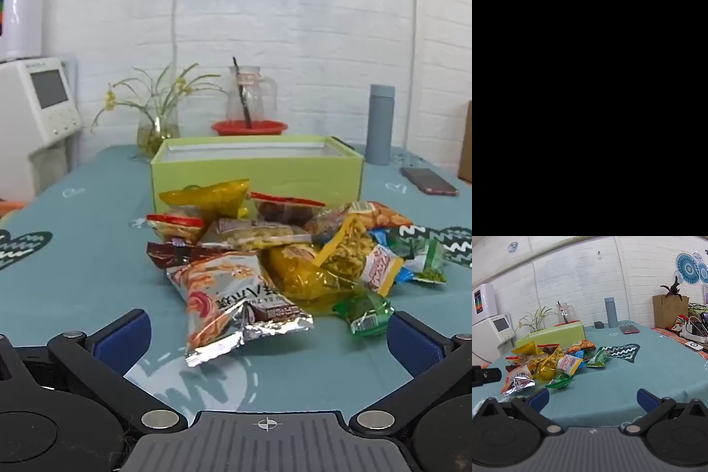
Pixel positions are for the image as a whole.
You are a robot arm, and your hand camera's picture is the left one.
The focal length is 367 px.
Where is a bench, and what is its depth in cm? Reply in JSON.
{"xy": [19, 293], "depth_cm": 31.6}
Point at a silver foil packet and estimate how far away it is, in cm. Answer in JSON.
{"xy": [238, 307], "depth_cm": 25.7}
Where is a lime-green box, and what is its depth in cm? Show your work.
Position in the image: (257, 167)
Endpoints: (150, 174), (362, 169)
Size in pixels = sqrt((362 - 150)**2 + (174 - 169)**2) = 212 px
True size ~ 27.8 cm
Distance = focal length * true size / size in pixels = 367 * 27.8 / 212 = 48.1 cm
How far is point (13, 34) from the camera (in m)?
0.61
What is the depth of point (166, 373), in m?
0.25
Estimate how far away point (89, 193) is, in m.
0.60
